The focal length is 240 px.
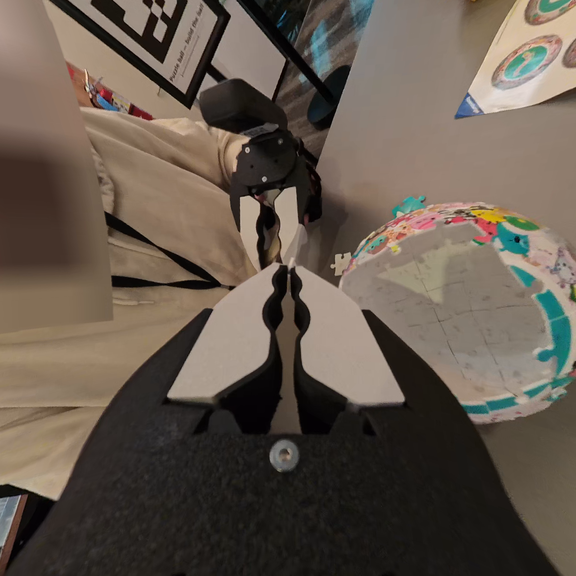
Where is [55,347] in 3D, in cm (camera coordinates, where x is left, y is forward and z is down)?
(27.2, 28.2, 6.9)

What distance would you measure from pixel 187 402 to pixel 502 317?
0.121m

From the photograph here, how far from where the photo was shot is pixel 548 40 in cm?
21.1

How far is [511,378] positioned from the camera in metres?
0.100

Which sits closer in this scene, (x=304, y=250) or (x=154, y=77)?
(x=304, y=250)

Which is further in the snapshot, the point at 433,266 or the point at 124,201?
the point at 124,201

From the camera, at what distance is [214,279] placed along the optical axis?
399mm

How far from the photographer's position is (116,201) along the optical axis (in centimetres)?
32.8

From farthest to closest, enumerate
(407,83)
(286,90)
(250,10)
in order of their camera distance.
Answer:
(286,90)
(250,10)
(407,83)

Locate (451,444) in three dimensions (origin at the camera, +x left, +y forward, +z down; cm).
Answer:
(-3.7, 5.5, 3.5)

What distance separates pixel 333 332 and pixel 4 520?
7.110 feet

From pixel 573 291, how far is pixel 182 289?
1.304 ft

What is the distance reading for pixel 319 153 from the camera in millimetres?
1597

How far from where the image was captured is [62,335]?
288 millimetres

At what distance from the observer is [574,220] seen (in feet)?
0.561

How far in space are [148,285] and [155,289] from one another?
0.023 m

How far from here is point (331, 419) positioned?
0.070 metres
